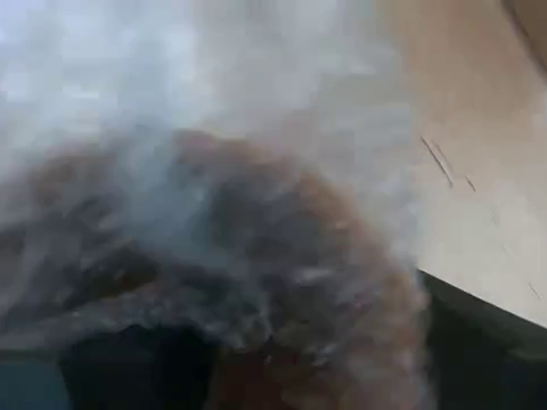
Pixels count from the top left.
So is the point at (533, 310) further from the camera than 90 millimetres, would you say? True or false?
True
Which is at a greater distance from the camera, the point at (234, 284) or the point at (368, 131)?
The point at (368, 131)
Quick one: the point at (121, 92) or the point at (470, 237), which is farther out from the camera?
The point at (470, 237)
What's the camera depth reading for the point at (511, 95), in millimetres?
Roughly 166 millimetres
Has the point at (476, 303) got more than 33 millimetres of space between it and the camera? True or false?
True
Let me check the distance from the point at (470, 237) to the point at (234, 284). Report lengths in millimetres.
Roughly 118 millimetres
